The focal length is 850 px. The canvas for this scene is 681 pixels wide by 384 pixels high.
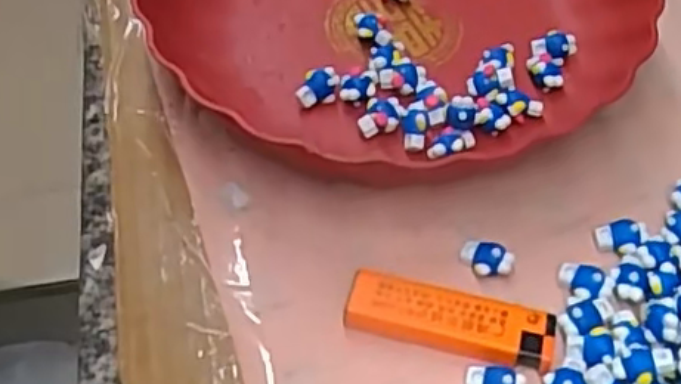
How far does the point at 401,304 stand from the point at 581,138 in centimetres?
12.9

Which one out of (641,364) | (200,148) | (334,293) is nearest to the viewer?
(641,364)

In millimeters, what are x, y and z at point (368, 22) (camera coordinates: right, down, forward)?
(14, -86, 427)

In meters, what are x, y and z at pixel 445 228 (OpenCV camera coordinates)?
(0.045, 0.015, 0.367)

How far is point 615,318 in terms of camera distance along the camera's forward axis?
33.5cm

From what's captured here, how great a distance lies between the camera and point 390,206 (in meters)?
0.374

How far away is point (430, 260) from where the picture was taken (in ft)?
1.186

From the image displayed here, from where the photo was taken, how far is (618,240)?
0.359 meters

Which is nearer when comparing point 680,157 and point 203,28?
point 680,157

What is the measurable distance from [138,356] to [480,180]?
0.161 metres

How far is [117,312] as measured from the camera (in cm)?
35.4

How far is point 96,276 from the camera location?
36.7 centimetres

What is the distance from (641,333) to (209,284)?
0.563 feet

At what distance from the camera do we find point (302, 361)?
0.334 meters

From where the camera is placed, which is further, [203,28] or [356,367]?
[203,28]

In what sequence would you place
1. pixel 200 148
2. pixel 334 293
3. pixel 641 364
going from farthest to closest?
pixel 200 148, pixel 334 293, pixel 641 364

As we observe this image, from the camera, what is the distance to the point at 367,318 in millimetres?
336

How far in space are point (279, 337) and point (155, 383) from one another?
0.160 feet

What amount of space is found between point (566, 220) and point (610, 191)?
0.027m

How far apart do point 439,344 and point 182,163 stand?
0.469ft

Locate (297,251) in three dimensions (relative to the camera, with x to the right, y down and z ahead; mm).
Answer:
(-18, 25, 363)

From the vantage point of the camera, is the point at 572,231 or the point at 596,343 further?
the point at 572,231

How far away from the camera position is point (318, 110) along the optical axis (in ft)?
1.341
